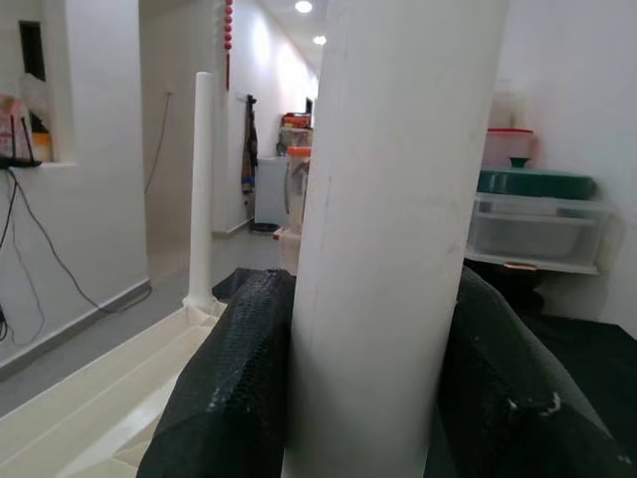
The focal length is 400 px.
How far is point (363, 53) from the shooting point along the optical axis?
63mm

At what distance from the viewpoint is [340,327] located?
67 mm

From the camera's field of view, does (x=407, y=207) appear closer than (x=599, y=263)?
Yes

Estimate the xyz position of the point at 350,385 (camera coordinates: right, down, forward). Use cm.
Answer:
(0.5, 2.4, 6.7)

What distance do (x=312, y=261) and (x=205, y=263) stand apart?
59.3 centimetres

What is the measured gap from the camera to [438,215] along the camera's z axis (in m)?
0.06

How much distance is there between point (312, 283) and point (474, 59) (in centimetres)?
4.3

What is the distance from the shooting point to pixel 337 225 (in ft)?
0.21

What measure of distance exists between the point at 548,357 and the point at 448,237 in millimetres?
23

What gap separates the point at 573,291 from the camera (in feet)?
3.25

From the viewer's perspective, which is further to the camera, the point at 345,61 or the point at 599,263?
the point at 599,263

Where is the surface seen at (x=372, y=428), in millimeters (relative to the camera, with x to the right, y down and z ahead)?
(8, 32, 69)

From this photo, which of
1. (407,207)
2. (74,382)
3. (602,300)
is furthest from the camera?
(602,300)

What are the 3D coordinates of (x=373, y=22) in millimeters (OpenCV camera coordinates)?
(8, -33, 61)

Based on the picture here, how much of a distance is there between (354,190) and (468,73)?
0.03 meters

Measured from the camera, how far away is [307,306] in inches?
2.76

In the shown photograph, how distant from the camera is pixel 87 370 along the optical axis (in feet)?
1.45

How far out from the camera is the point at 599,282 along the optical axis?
902mm

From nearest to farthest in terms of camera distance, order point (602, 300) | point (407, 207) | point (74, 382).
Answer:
point (407, 207) < point (74, 382) < point (602, 300)

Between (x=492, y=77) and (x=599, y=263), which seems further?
(x=599, y=263)

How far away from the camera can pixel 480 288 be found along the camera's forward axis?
0.256 feet

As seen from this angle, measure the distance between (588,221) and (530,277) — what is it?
0.544 feet
